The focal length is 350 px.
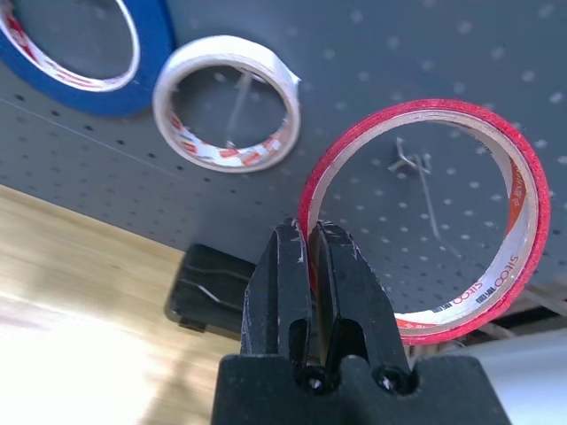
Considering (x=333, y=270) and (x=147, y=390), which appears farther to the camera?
(x=147, y=390)

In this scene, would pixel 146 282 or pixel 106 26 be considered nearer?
pixel 106 26

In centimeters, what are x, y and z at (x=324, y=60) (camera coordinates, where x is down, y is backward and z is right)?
(-8.7, -20.0, 2.8)

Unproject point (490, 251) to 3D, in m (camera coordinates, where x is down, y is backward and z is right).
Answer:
(0.037, -0.320, 0.198)

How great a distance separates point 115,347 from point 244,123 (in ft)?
0.82

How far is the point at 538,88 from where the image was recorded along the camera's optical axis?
198 millimetres

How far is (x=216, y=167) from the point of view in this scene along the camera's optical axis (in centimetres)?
24.3

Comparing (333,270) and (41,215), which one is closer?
(333,270)

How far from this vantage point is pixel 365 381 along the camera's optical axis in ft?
0.20

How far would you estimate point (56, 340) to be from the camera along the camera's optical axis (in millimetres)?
313

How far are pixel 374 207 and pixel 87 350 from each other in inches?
11.34

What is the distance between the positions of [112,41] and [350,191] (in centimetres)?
19.1

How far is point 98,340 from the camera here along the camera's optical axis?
0.33 meters

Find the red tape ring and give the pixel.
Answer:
(425, 217)

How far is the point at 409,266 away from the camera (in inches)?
13.97

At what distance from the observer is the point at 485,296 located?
0.464 ft

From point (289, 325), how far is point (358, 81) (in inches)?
6.71

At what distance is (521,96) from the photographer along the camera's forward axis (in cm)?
20.3
